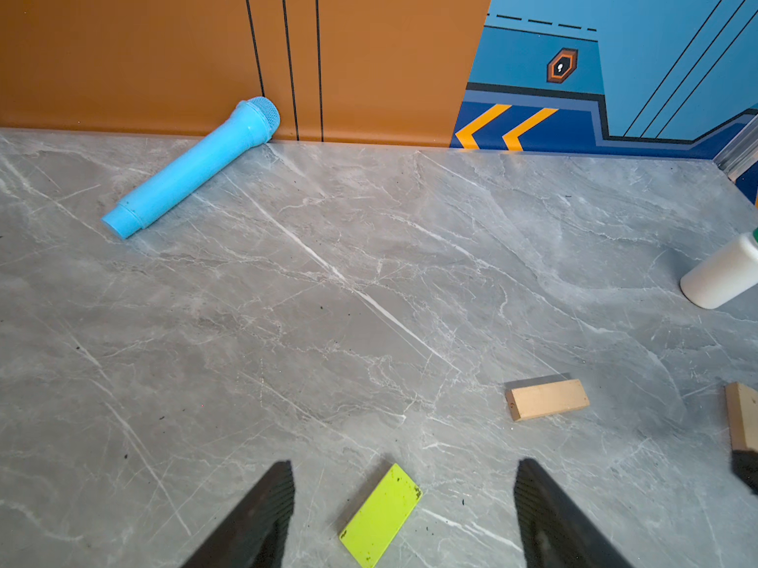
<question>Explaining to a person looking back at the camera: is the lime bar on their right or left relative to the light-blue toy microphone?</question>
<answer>Left.</answer>
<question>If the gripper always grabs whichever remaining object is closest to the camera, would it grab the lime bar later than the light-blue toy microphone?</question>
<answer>No.</answer>
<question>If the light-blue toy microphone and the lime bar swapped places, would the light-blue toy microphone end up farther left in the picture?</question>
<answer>No.</answer>
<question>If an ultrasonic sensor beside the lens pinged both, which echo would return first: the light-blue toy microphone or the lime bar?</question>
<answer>The lime bar.</answer>
